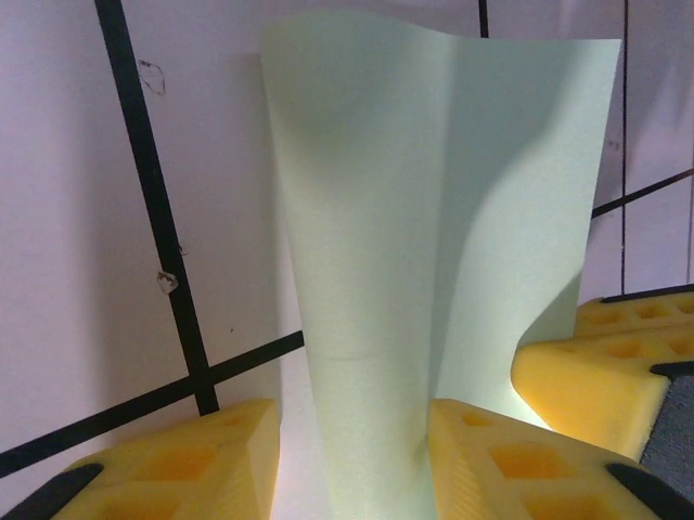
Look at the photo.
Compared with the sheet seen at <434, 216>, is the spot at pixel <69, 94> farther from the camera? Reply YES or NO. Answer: NO
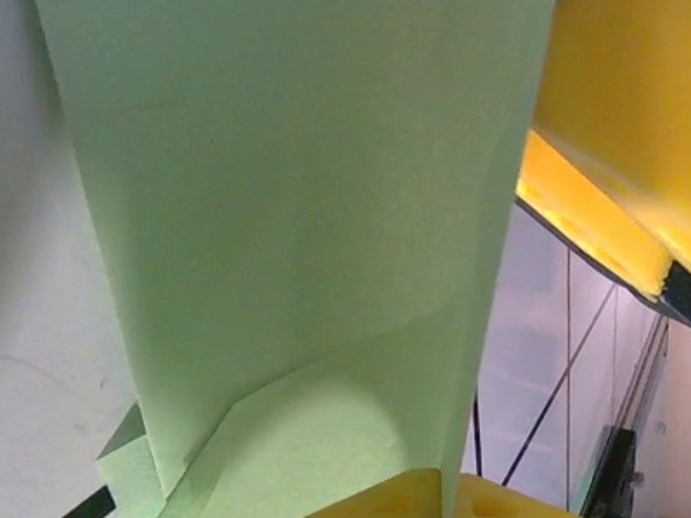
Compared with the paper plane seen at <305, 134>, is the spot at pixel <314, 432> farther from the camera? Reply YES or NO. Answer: YES
